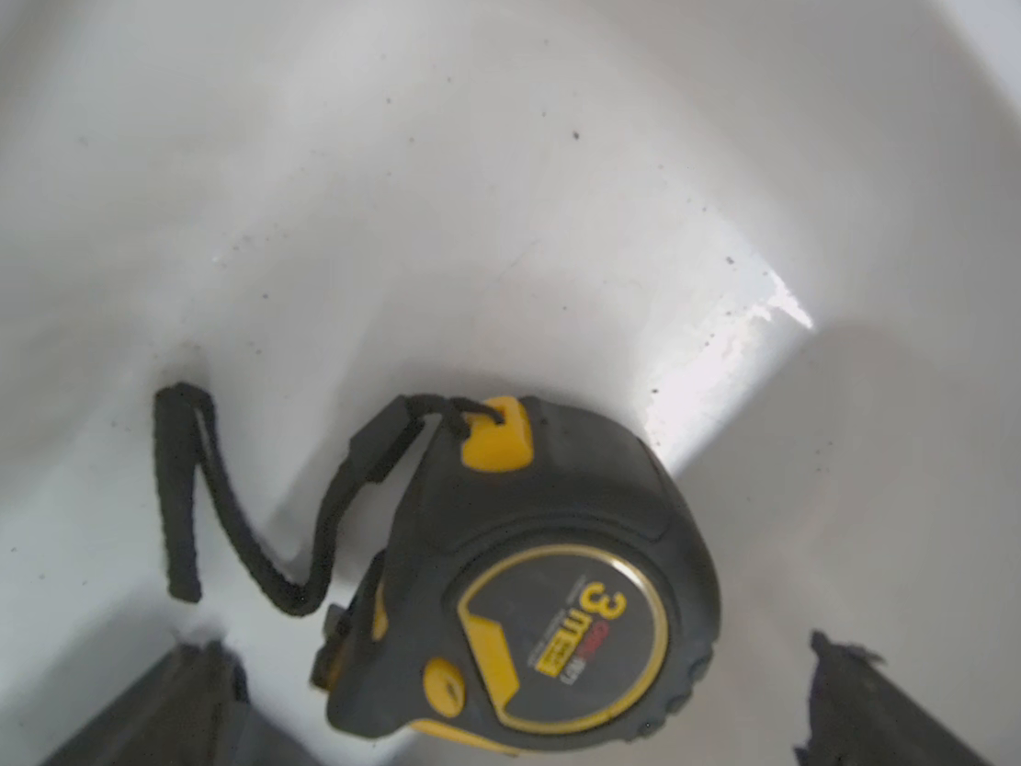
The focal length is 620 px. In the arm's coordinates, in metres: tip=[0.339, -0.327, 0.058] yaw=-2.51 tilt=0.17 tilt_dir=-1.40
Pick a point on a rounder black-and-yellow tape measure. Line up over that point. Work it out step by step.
Rounder black-and-yellow tape measure: at (528, 623)
Going straight down, the gripper lands at: (489, 634)
Gap right in the image ≈ 0.006 m
Gap up in the image ≈ 0.002 m
Image right, in the arm's axes = (cos(yaw), sin(yaw)) = (cos(-2.51), sin(-2.51)) = (-0.807, -0.590)
Image up, in the arm's axes = (-sin(yaw), cos(yaw)) = (0.590, -0.807)
Move = gap right × image right + gap up × image up = 0.006 × (-0.807, -0.590) + 0.002 × (0.590, -0.807) = (-0.004, -0.005) m
New position = tip + move = (0.339, -0.327) + (-0.004, -0.005) = (0.335, -0.332) m
Distance to move = √((-0.004)² + (-0.005)²) = 0.006 m
Lined up before moving (within 0.02 m)? 0.006 < 0.02, so yes
